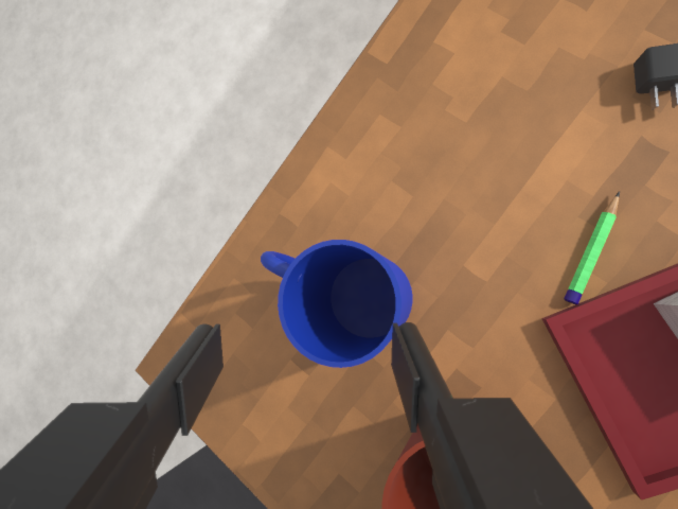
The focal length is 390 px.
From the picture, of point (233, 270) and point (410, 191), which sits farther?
point (233, 270)

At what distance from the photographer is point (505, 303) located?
0.988 feet

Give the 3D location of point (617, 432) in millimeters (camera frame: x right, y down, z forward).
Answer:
(191, 122, 266)

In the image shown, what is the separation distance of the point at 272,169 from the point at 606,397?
3.137 feet

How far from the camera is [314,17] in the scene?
3.595 ft

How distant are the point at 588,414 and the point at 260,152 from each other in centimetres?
100.0

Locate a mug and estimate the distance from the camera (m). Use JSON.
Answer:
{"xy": [339, 300], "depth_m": 0.329}

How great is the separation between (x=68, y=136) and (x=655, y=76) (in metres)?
1.52

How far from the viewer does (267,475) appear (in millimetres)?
335

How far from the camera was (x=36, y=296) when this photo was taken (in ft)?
4.10

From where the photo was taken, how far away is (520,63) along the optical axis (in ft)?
1.03

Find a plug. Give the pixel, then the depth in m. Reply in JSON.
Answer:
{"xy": [658, 72], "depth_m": 0.271}

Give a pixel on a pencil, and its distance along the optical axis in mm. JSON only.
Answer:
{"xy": [592, 252], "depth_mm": 282}

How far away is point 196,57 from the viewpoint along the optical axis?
1179mm

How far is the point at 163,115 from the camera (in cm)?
119.0

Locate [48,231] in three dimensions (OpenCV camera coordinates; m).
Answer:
(-0.946, -0.074, 1.260)

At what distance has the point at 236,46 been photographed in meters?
1.15

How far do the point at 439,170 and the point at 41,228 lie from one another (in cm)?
141.7

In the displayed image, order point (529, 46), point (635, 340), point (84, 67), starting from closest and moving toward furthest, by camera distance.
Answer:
point (635, 340) → point (529, 46) → point (84, 67)

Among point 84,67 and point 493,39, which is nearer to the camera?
point 493,39
